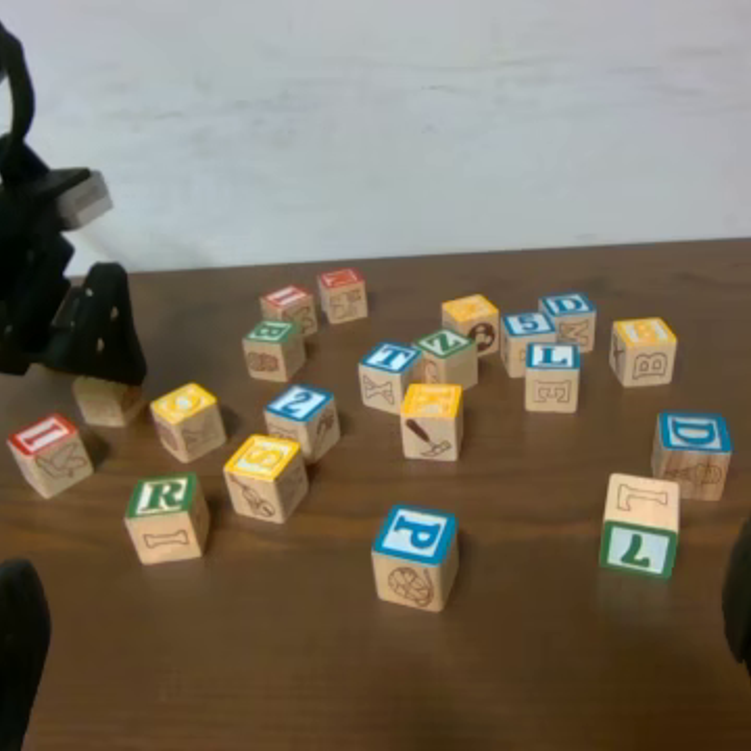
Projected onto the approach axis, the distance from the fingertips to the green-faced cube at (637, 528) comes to 16.0cm.
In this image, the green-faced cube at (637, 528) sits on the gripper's right.
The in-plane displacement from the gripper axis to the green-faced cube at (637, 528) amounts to 10.6cm right and 10.6cm down.
